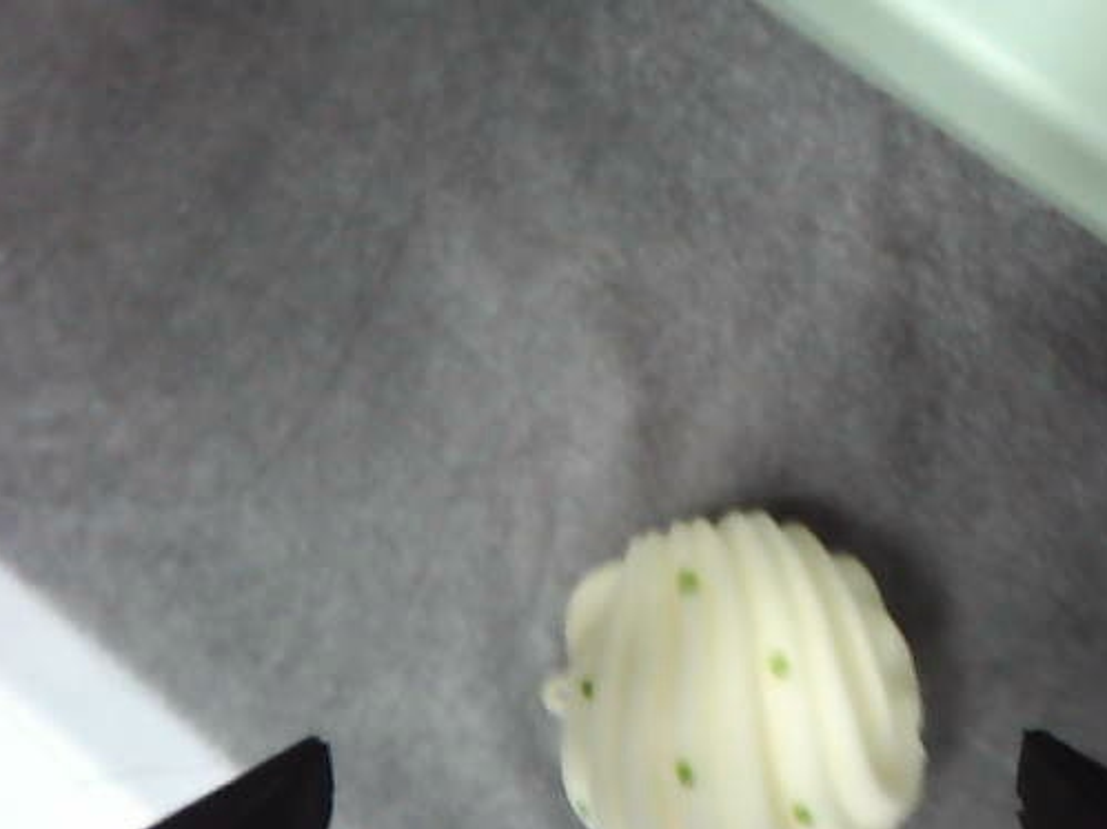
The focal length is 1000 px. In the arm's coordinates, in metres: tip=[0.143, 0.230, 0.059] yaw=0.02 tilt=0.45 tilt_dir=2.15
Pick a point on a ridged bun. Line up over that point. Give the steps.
Ridged bun: pixel (746, 714)
Spot straight below the gripper: (703, 749)
Offset right in the picture ~ 0.006 m
Offset up in the picture ~ 0.005 m
Picture right, in the arm's axes = (cos(yaw), sin(yaw)) = (cos(0.02), sin(0.02)) = (1.000, 0.020)
Picture up, in the arm's axes = (-sin(yaw), cos(yaw)) = (-0.020, 1.000)
Move = offset right * picture right + offset up * picture up = 0.006 * (1.000, 0.020) + 0.005 * (-0.020, 1.000) = (0.006, 0.005) m
Goal = tip + move = (0.143, 0.230) + (0.006, 0.005) = (0.149, 0.235) m
Length of the move = sqrt(0.006**2 + 0.005**2) = 0.008 m
Lined up to begin with (within 0.02 m)? 0.008 < 0.02, so yes
